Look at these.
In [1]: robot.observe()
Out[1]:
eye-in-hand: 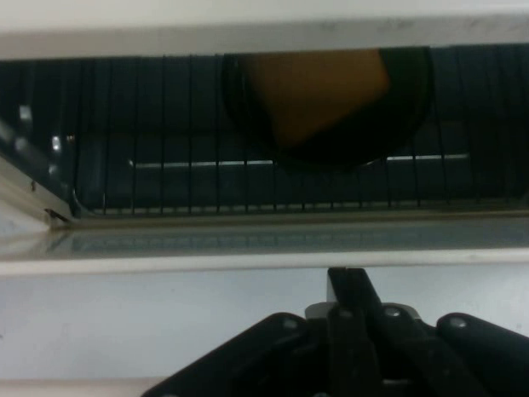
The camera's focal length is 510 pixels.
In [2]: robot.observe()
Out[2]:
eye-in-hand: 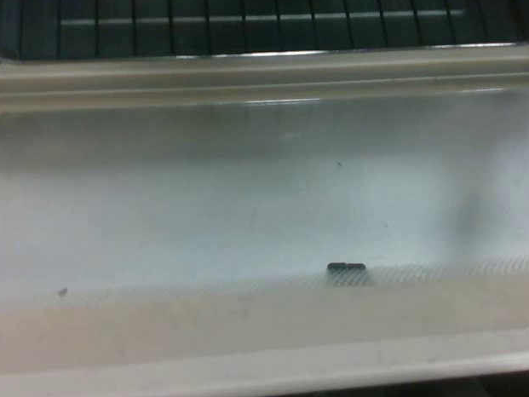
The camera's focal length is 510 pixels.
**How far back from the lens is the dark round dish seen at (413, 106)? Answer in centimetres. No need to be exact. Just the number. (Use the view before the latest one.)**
40

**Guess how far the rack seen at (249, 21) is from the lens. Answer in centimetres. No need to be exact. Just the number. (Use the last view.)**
36

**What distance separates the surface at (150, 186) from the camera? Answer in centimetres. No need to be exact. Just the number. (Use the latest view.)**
34

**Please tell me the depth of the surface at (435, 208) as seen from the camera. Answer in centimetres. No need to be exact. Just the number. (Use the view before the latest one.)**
43

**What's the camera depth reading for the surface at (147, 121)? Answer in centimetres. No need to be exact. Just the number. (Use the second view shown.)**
35

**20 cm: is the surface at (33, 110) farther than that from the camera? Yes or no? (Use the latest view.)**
Yes

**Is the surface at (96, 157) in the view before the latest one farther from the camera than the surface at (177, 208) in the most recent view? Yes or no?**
Yes

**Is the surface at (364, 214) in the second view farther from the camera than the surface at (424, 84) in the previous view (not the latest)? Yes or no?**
No

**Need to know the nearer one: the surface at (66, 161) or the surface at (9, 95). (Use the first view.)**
surface at (9, 95)

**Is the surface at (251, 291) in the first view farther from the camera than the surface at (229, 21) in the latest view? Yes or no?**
Yes

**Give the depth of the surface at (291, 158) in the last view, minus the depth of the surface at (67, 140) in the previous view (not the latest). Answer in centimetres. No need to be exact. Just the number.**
-6

